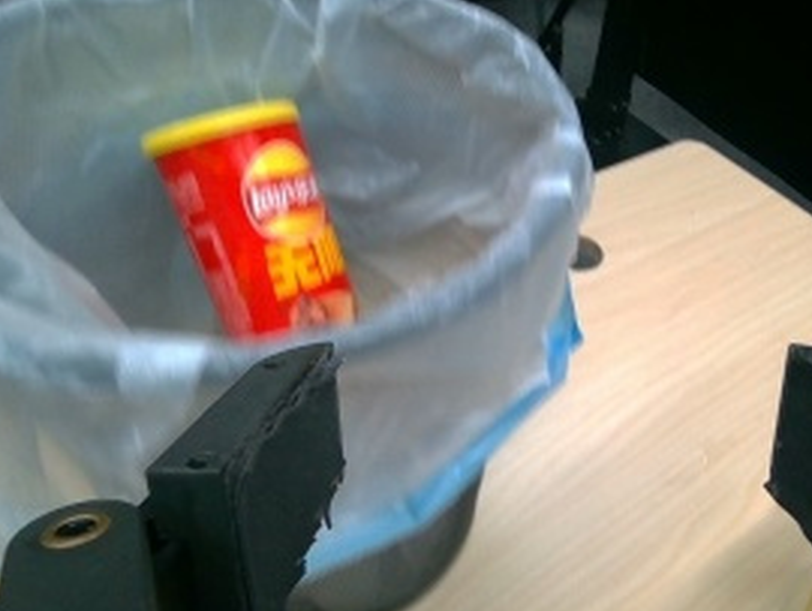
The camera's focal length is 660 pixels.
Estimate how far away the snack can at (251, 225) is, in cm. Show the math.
Actual size ≈ 5.9 cm
Endpoints: (193, 245), (324, 202)
Size in the image = √((324 - 193)² + (245 - 202)²) = 138 px
Distance from the camera = focal length × actual size / size in the image = 660 × 5.9 / 138 = 28.2 cm
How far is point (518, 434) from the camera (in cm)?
46.6
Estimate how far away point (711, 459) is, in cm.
46.5
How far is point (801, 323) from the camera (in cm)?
56.4
